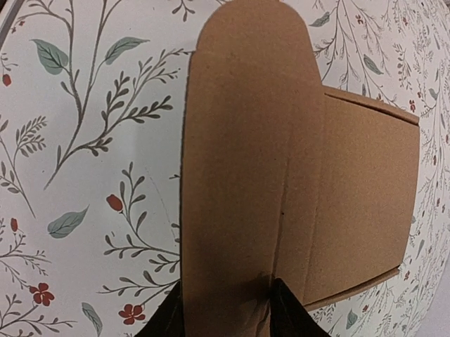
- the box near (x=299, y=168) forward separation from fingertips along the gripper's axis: 1.5 cm
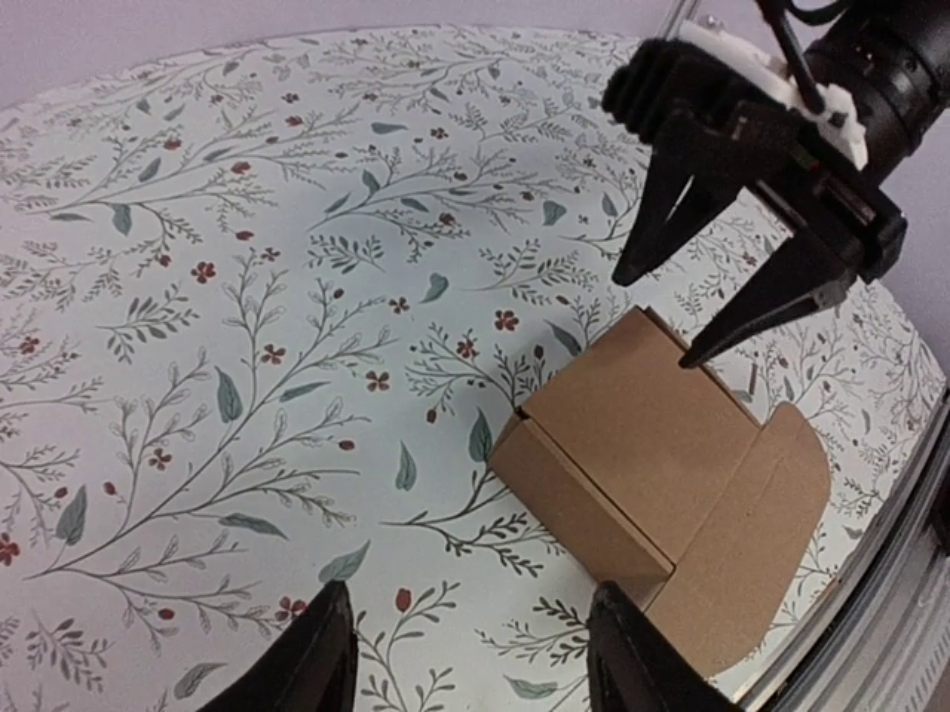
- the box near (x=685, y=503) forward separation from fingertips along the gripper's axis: 10.2 cm
